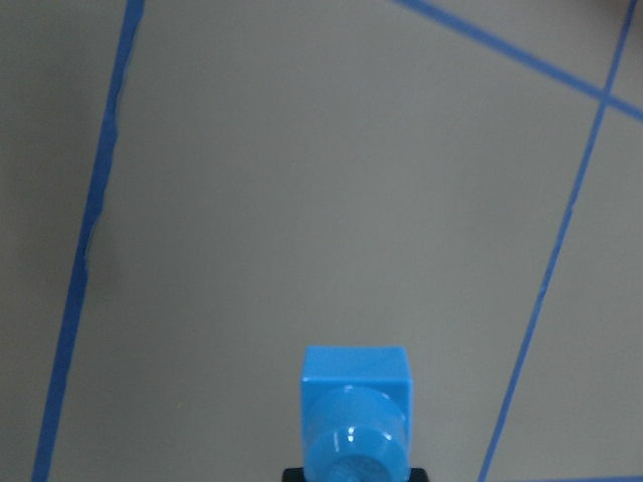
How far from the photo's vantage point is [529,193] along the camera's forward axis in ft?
1.377

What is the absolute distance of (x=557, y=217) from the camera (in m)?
0.439

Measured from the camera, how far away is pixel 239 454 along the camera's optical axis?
0.366m

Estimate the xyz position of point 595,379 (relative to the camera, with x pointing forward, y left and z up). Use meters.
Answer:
(0.510, -0.299, -0.148)

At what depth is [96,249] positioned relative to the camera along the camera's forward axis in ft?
0.971

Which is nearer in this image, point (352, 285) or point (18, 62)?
point (18, 62)

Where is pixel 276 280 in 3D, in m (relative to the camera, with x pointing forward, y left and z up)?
(0.346, 0.033, -0.027)

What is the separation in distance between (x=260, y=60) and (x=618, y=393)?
0.528m

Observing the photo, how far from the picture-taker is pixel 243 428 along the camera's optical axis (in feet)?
1.188

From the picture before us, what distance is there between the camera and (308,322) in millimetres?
363

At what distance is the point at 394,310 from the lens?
39.1 cm

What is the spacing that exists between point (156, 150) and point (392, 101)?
6.82 inches

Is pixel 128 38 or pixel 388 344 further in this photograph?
pixel 388 344

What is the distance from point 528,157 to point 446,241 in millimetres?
107

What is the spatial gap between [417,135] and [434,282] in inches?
4.93

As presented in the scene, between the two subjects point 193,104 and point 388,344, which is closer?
point 193,104

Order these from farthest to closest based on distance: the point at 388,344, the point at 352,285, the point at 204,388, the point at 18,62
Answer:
the point at 388,344
the point at 352,285
the point at 204,388
the point at 18,62

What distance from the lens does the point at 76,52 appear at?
0.270 meters

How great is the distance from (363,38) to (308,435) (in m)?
0.279

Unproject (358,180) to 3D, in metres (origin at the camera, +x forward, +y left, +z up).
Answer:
(0.354, -0.027, 0.048)

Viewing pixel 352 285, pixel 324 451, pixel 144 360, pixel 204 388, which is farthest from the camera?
pixel 352 285

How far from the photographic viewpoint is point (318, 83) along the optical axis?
32.7 centimetres

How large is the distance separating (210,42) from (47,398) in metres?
0.252
